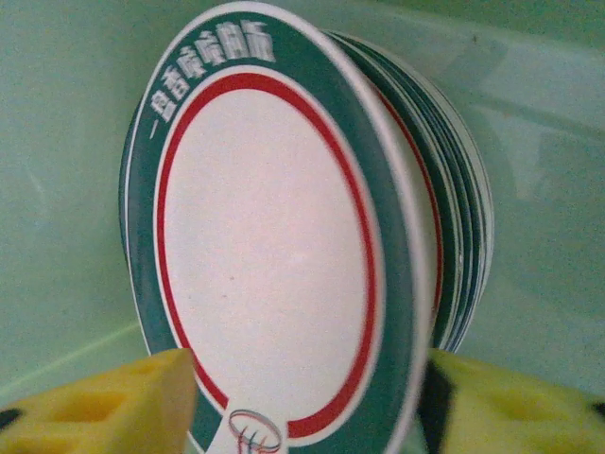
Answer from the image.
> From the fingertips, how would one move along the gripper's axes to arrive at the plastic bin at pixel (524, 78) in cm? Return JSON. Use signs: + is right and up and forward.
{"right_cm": 8.8, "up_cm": 6.1, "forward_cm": 9.0}
